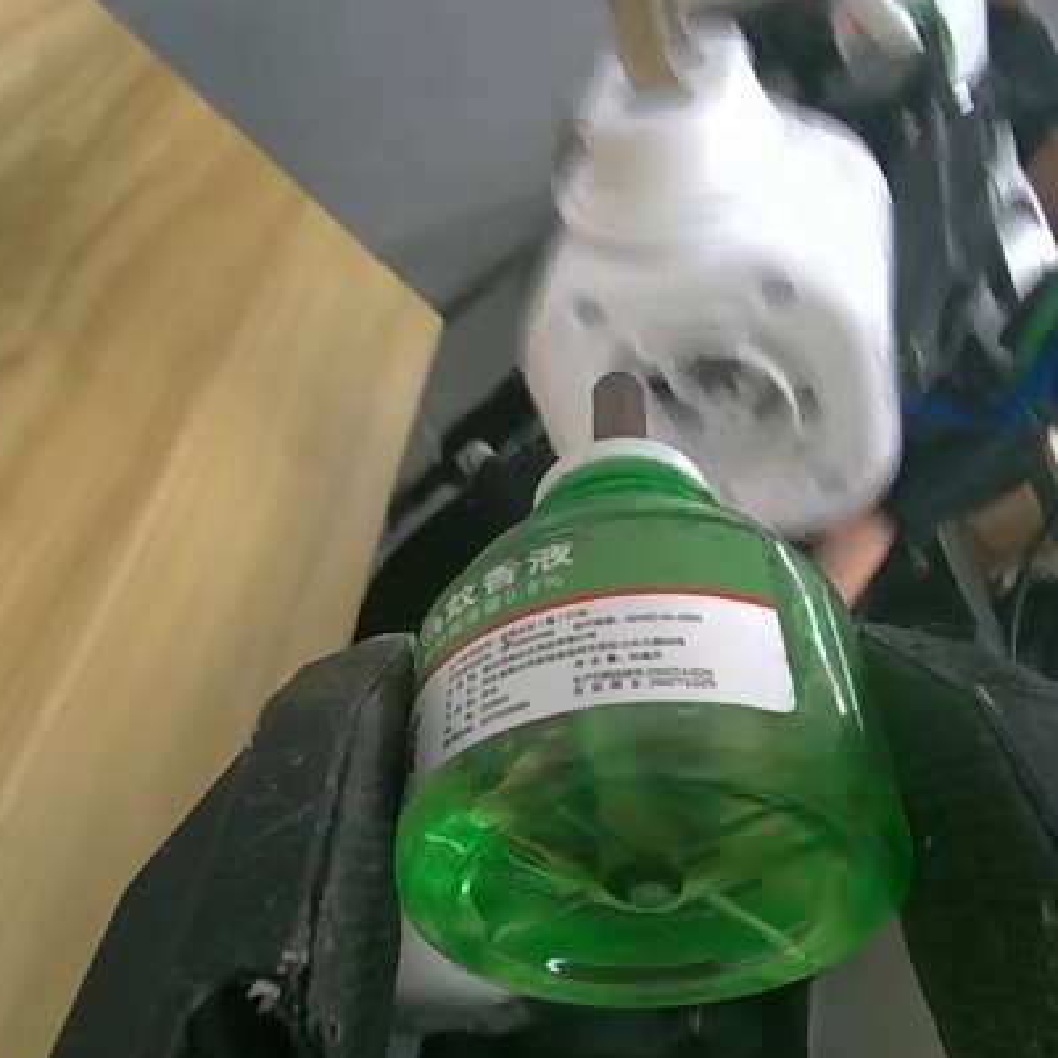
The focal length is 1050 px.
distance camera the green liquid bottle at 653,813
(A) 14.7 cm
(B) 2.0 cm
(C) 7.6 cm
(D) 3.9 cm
C
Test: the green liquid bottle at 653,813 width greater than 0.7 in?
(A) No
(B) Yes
B
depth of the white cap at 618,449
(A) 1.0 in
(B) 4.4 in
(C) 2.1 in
B
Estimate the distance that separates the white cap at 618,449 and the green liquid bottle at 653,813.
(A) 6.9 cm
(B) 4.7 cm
B
